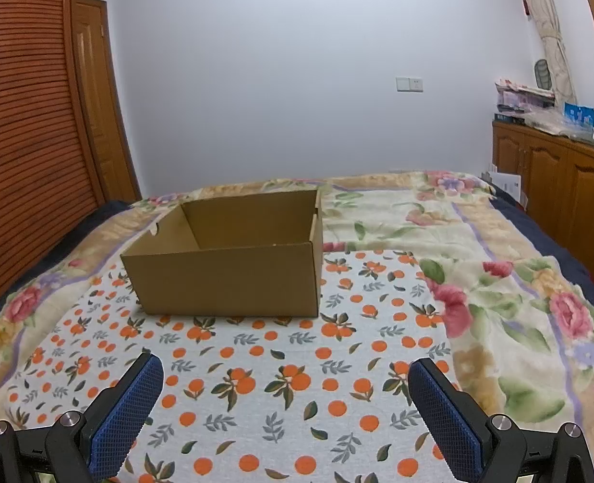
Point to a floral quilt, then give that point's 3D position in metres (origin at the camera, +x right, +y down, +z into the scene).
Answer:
(510, 290), at (0.399, 0.078, 0.441)

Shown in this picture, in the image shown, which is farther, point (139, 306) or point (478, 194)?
point (478, 194)

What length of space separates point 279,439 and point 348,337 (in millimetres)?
172

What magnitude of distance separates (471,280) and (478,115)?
1.678m

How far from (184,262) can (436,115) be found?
1.836 m

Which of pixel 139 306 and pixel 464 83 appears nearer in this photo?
pixel 139 306

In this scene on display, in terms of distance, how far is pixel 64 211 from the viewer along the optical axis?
2.666 feet

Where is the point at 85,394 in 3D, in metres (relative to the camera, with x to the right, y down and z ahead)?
(-0.305, 0.211, 0.301)

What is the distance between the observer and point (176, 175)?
2005 millimetres

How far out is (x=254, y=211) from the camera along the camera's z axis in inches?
24.07

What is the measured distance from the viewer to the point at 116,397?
7.1cm

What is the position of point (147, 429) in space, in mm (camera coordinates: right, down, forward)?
(-175, 216, 262)

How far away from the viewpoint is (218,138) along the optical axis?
1862 mm

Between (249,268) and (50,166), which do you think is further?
(50,166)

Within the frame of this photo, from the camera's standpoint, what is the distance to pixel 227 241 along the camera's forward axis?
64.7cm

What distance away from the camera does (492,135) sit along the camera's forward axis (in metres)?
1.609

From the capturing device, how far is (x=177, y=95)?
1735mm

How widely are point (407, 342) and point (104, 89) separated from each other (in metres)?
2.268
